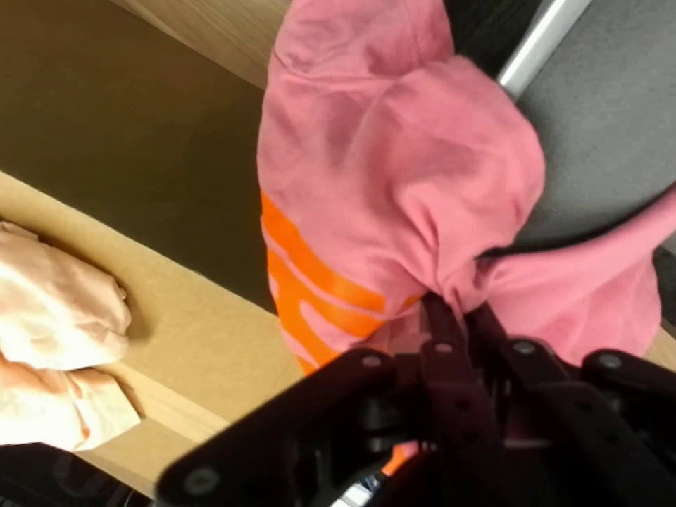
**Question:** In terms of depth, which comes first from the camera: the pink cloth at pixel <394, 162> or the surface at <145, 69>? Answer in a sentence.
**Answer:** The pink cloth at pixel <394, 162> is nearer the lens.

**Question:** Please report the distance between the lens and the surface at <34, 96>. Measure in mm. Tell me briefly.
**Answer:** About 414 millimetres.

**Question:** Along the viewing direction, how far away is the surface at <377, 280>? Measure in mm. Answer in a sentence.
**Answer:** The surface at <377, 280> sits about 161 millimetres away.

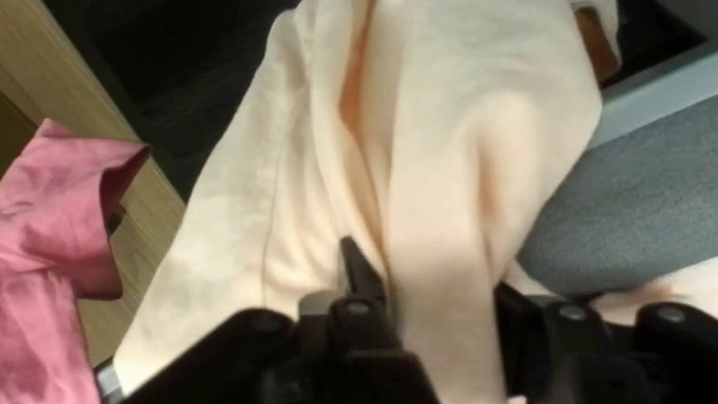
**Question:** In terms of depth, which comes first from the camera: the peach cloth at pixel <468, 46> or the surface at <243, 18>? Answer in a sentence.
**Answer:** The peach cloth at pixel <468, 46> is nearer the lens.

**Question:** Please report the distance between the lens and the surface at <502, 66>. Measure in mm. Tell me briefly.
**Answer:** About 152 millimetres.

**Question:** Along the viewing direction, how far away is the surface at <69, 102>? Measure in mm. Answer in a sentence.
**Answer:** The surface at <69, 102> sits about 568 millimetres away.

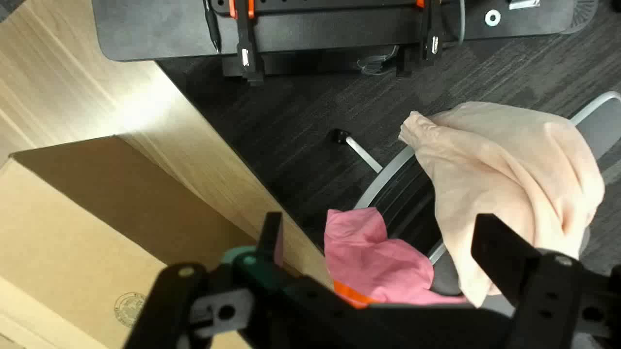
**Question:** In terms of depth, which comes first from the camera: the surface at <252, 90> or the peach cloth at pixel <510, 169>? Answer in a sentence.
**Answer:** The peach cloth at pixel <510, 169> is nearer the lens.

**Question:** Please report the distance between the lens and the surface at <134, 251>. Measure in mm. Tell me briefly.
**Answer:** About 457 millimetres.

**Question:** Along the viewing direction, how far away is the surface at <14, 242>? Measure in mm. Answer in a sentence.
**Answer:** The surface at <14, 242> sits about 448 millimetres away.

